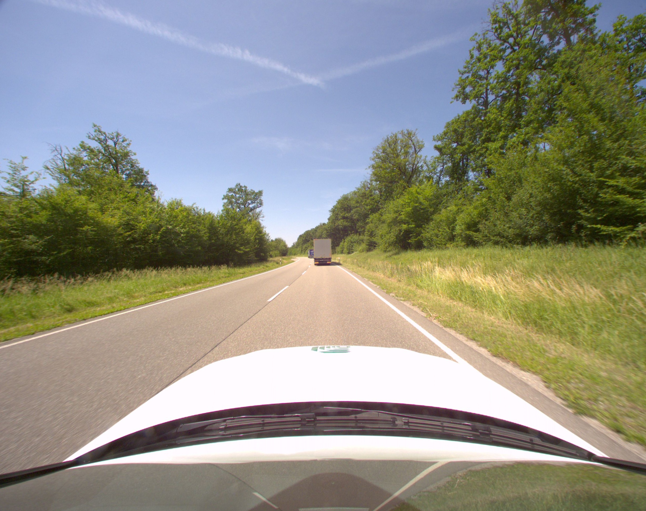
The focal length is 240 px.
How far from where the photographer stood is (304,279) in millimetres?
15960

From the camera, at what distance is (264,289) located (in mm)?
11287

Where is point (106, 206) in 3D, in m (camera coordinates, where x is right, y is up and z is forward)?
(-15.27, 3.23, 16.69)

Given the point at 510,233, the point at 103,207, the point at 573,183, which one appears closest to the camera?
the point at 573,183

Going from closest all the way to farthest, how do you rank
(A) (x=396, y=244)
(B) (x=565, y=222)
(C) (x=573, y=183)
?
(C) (x=573, y=183)
(B) (x=565, y=222)
(A) (x=396, y=244)

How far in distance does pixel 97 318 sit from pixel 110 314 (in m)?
0.50

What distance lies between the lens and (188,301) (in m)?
8.52

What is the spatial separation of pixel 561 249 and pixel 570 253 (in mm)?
460

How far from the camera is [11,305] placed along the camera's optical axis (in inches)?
271

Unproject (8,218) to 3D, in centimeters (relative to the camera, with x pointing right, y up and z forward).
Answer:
(-1458, 161, 1104)

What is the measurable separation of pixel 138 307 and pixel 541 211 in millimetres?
16065

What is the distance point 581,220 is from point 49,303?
18.3m

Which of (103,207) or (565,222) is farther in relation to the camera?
(103,207)

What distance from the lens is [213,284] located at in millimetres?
13646

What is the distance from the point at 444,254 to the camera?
1643cm

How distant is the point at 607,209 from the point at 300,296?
1061 centimetres

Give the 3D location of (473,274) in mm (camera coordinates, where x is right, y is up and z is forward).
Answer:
(4719, -641, 7804)

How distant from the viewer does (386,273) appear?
56.1ft

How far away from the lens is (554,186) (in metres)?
9.74

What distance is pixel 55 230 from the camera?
12975 millimetres

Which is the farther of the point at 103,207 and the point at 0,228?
the point at 103,207

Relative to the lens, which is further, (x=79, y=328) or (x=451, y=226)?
(x=451, y=226)

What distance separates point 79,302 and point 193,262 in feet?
54.6
